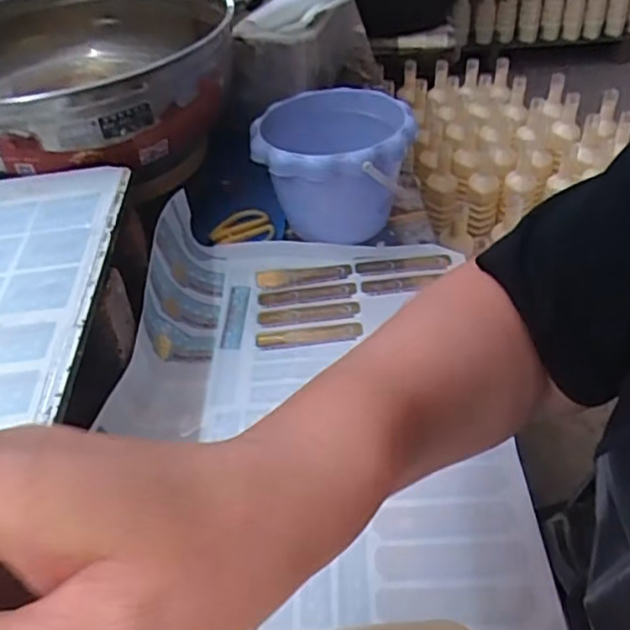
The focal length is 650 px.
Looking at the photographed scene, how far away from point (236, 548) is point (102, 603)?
0.03 m

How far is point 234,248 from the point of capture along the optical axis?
0.67m

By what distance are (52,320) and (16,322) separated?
25 mm

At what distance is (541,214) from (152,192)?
0.42 meters

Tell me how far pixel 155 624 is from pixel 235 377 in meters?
0.41

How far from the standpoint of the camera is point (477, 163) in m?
1.59

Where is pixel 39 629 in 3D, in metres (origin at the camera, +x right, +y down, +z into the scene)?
(-0.061, 0.070, 0.141)

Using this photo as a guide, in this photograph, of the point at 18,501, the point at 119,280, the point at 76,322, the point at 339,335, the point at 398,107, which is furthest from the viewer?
the point at 398,107

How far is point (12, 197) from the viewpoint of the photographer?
54.5 cm

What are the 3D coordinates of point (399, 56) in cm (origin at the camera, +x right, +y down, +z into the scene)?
(29.8, -90.4, 236.0)

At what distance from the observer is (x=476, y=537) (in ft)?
1.36

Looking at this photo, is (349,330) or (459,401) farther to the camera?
(349,330)

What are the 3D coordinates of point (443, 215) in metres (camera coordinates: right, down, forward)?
(0.293, -0.225, 1.506)

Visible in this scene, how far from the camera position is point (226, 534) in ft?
0.52

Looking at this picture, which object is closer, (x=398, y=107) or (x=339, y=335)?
(x=339, y=335)

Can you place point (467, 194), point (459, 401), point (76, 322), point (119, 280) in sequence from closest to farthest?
point (459, 401) < point (76, 322) < point (119, 280) < point (467, 194)

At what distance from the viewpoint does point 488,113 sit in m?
1.85

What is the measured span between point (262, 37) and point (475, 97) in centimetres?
127.1

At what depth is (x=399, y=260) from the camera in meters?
0.66

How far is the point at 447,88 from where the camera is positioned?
6.260ft

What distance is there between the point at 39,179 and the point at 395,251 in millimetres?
336

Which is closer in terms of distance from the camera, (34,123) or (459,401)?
(459,401)

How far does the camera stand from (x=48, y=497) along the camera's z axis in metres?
0.14
